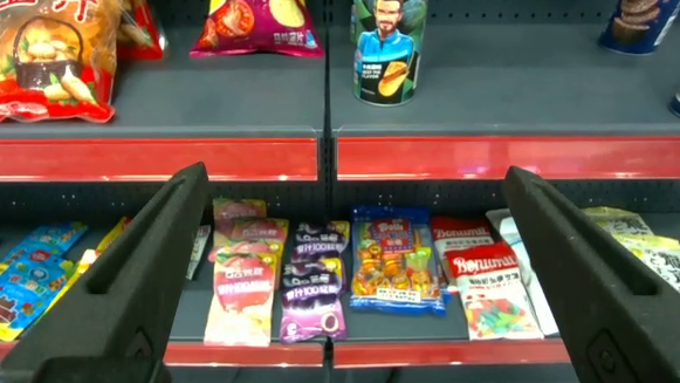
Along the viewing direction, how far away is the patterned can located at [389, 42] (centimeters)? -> around 35.1 centimeters
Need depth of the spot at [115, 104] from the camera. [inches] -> around 15.2 inches
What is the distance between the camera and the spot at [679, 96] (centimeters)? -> around 39.9 centimeters
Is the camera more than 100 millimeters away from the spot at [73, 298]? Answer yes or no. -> no
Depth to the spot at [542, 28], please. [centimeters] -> around 56.9 centimeters
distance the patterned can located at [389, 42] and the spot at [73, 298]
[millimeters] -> around 334 millimeters
